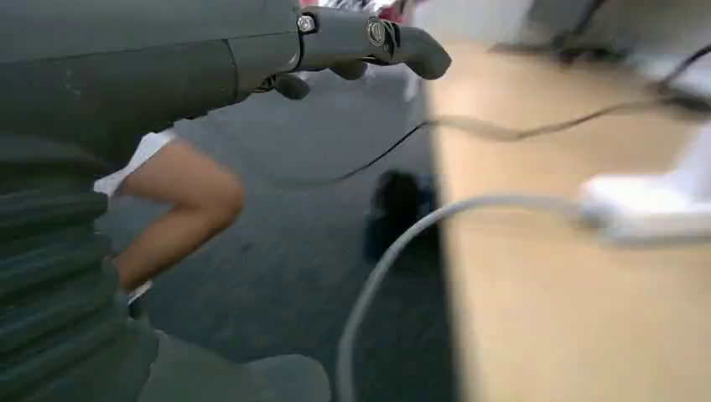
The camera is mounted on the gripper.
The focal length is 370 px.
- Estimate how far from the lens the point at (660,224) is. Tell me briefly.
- Somewhere near 271 mm.
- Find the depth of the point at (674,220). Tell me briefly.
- 272 mm, roughly.
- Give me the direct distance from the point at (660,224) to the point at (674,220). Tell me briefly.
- Looks like 12 mm.
